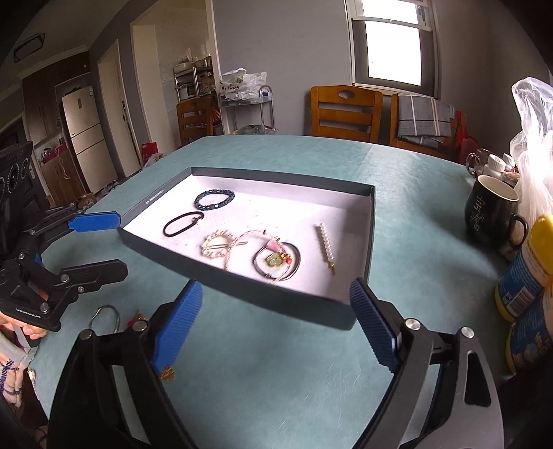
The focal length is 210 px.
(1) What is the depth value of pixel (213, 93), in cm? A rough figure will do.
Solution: 215 cm
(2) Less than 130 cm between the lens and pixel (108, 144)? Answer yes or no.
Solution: no
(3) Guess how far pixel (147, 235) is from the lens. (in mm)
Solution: 265 mm
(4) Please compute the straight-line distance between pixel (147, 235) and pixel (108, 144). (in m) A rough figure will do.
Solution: 3.50 m
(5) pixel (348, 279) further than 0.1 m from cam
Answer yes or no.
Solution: yes
